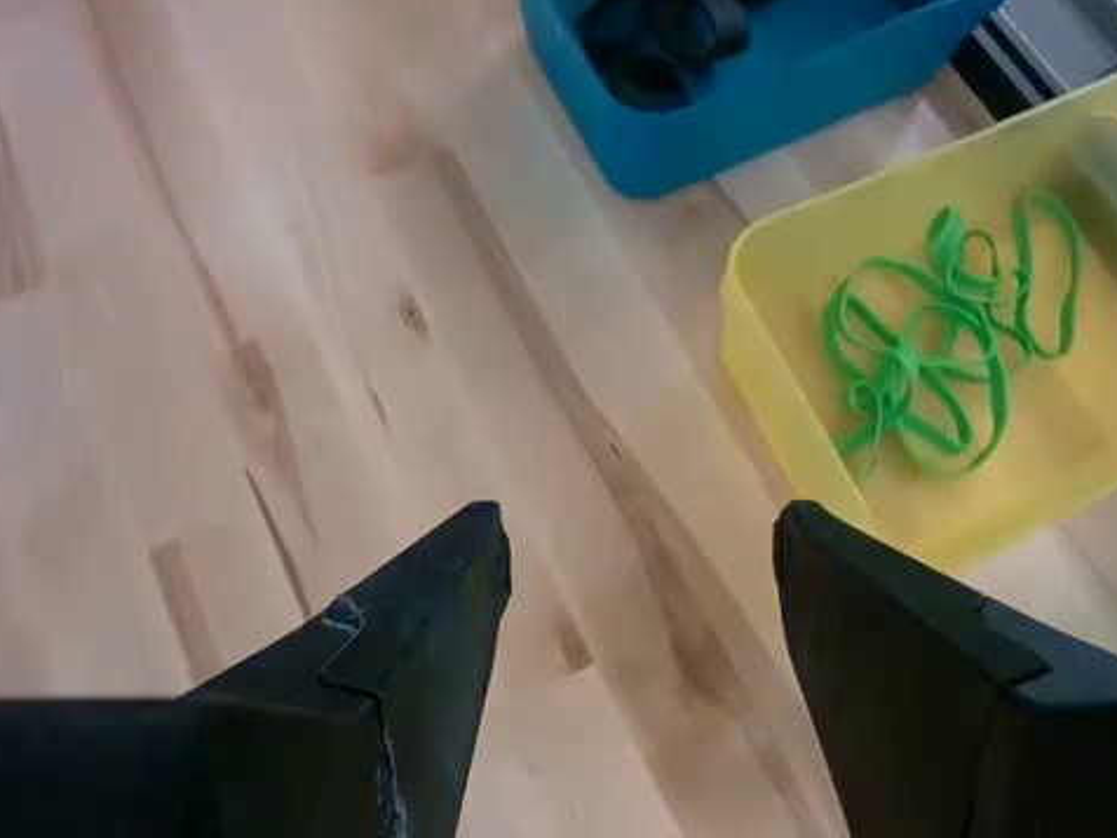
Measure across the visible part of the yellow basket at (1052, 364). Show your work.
Actual span ≈ 14.1 cm
Edge pixels: (944, 148), (1113, 486)
Span in the image = √((1113 − 944)² + (486 − 148)²) = 378 px
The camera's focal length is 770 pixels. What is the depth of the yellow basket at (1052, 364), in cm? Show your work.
Distance = focal length × actual span / span in the image = 770 × 14.1 / 378 = 28.7 cm
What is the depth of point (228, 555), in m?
0.28
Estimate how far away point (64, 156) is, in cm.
33.5
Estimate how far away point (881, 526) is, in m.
0.29
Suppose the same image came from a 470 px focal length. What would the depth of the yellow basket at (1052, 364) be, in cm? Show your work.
Distance = focal length × actual span / span in the image = 470 × 14.1 / 378 = 17.5 cm
